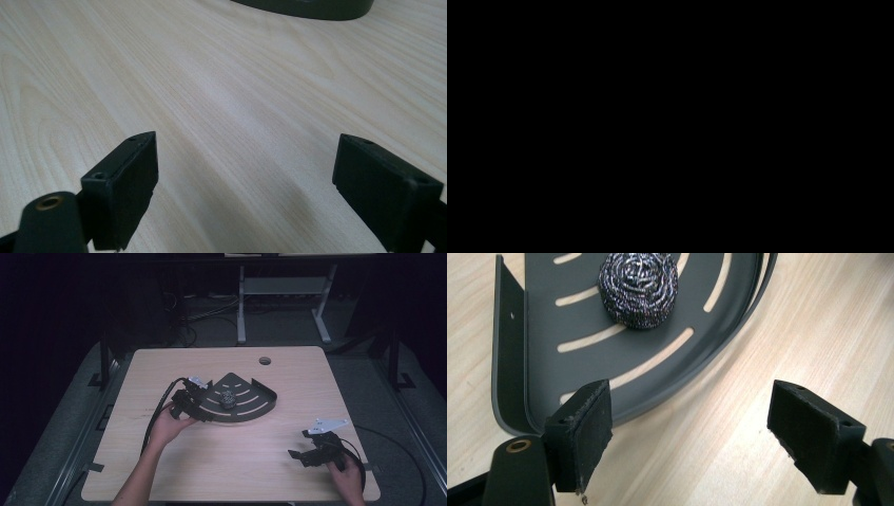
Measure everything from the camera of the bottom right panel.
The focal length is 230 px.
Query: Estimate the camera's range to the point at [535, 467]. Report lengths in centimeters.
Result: The point at [535, 467] is at a depth of 5.6 centimeters.
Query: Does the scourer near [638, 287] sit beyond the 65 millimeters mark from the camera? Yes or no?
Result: Yes
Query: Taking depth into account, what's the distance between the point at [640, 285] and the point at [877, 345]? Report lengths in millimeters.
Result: Between the point at [640, 285] and the point at [877, 345], the distance is 229 millimeters.
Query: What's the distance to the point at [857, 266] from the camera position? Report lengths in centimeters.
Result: Relative to the camera, the point at [857, 266] sits at a depth of 24.0 centimeters.
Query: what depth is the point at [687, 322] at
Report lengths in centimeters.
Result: The point at [687, 322] sits 19.5 centimeters from the camera.
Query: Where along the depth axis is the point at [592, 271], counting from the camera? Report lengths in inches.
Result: The camera sees the point at [592, 271] at a depth of 7.8 inches.
